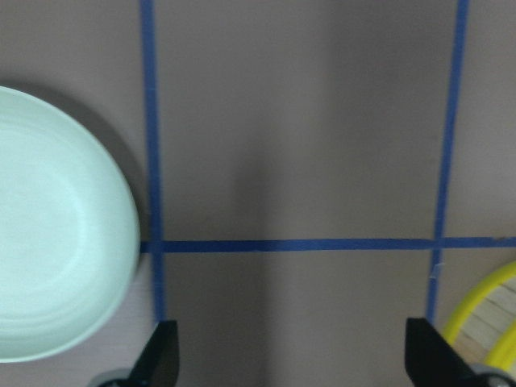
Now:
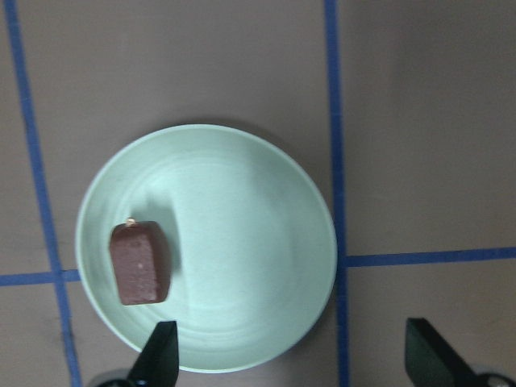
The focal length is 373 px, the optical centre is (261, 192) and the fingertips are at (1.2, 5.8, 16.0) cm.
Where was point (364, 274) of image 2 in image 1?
[182, 261]
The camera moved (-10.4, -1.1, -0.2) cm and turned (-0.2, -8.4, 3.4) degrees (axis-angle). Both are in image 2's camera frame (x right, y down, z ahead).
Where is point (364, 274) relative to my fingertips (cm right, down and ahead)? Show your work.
Same point in image 1: (182, 261)
Lens distortion: small
Without the rotation = (182, 261) rotated by (0.2, 8.4, -3.4) degrees = (242, 261)
Shift in x = 242 - 364 = -122 px
Pixels from centre = 242 - 261 = -19 px
Depth = (focal length × move right - pixels from centre × move ahead) / shift = (373 × (-10.4) - (-19) × (-0.2)) / (-122) = (-3879.2 - 3.8) / (-122) = -3883 / (-122) = 31.8 cm
Right of the camera = (x - centre x) × depth / focal length = (364 - 261) × 31.8 / 373 = 8.8 cm
Down from the camera = (y - centre y) × depth / focal length = (274 - 192) × 31.8 / 373 = 7.0 cm
Offset = (right, down, depth) - fingertips = (8.8, 7.0, 31.8) - (1.2, 5.8, 16.0) = (7.6, 1.2, 15.8) cm
Between the fingers? no
